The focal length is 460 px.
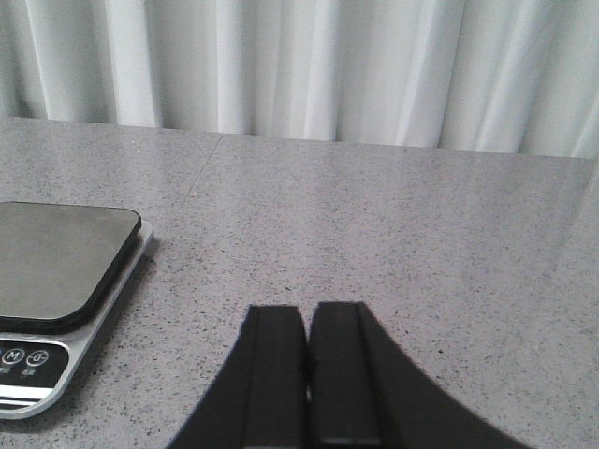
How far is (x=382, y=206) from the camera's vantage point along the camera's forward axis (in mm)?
520

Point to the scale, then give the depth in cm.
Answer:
(56,282), 32.0 cm

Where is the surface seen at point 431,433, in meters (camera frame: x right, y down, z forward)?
(0.019, 0.031, 0.065)

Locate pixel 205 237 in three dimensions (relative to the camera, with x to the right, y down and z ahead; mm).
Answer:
(-88, 23, 446)

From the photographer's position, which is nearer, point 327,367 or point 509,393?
point 327,367

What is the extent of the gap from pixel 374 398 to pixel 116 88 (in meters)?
0.708

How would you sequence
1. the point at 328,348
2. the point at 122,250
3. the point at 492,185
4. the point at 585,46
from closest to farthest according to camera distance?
the point at 328,348
the point at 122,250
the point at 492,185
the point at 585,46

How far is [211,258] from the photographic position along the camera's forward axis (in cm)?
41.4

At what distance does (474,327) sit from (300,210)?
217 millimetres

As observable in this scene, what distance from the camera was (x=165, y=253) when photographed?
417mm

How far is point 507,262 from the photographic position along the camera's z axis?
0.436 meters

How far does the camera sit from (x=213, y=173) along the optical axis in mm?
571

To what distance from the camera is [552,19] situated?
2.002 ft

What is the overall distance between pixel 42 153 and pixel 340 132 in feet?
1.339

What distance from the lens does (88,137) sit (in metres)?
0.650

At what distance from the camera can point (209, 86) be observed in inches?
27.03

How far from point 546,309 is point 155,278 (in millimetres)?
323
